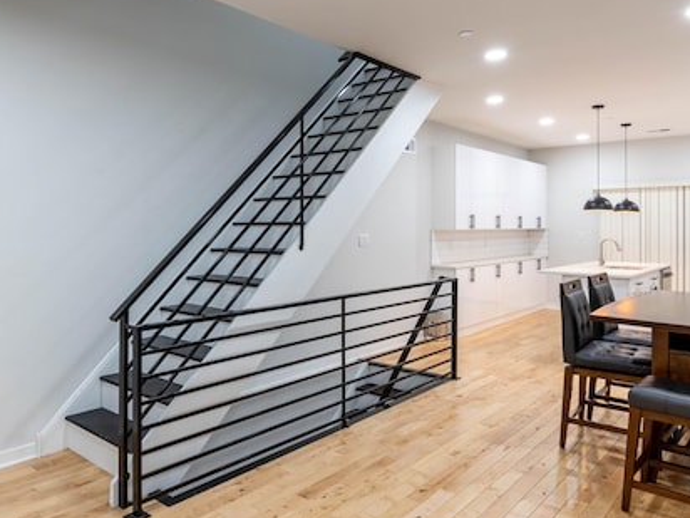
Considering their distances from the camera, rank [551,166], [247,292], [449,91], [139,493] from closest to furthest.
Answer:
[139,493], [247,292], [449,91], [551,166]

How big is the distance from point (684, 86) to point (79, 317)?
5.49 m

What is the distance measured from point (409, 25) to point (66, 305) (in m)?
2.86

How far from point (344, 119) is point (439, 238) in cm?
263

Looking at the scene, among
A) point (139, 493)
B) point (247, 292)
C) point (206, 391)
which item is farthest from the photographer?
point (247, 292)

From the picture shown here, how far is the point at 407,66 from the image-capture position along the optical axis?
4.40 meters

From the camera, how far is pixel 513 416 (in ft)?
13.8

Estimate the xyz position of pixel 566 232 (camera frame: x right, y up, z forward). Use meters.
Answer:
(3.48, 0.45, 9.03)

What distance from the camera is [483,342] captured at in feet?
21.8

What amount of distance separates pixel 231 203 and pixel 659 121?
5.47 metres

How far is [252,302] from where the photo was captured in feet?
11.3

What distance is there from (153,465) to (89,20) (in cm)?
273

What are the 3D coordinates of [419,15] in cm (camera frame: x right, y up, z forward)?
(46, 152, 338)

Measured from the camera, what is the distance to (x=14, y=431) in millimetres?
3172

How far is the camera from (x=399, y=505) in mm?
2858

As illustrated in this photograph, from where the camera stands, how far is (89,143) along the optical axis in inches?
133

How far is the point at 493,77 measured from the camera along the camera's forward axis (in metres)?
4.84

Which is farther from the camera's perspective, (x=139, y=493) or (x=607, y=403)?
(x=607, y=403)

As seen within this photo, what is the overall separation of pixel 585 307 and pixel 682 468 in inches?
46.0

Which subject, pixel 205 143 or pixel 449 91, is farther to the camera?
pixel 449 91

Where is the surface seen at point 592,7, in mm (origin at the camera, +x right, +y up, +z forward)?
(1457, 1501, 3318)

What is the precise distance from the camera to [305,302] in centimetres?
342

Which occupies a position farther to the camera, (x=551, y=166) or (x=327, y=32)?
(x=551, y=166)
